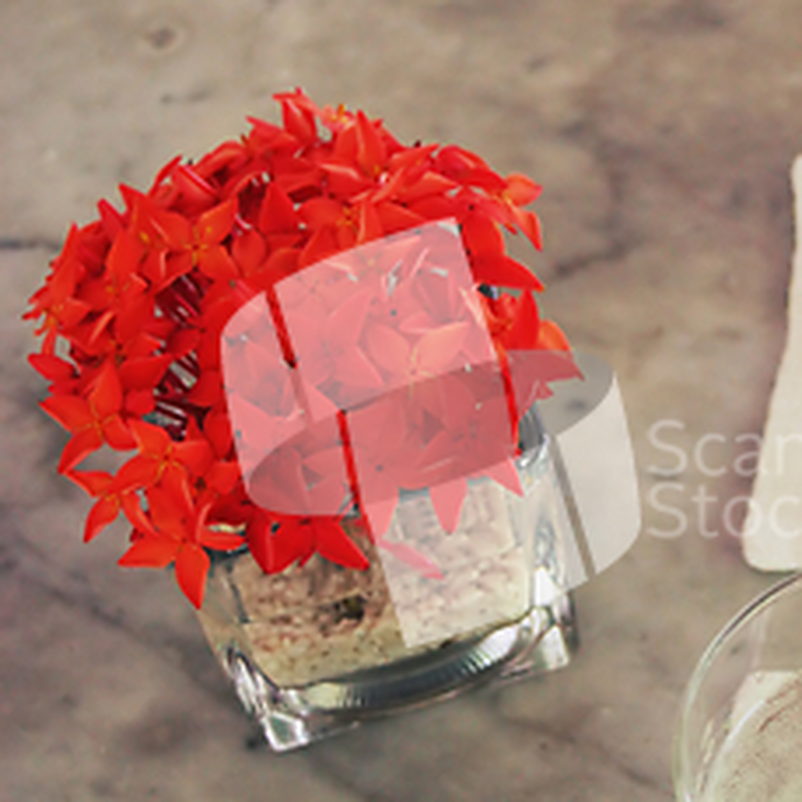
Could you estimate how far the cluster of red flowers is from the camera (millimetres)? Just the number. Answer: 470
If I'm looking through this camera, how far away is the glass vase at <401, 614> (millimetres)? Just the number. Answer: 513
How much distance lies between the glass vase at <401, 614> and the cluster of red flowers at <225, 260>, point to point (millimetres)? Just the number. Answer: 80
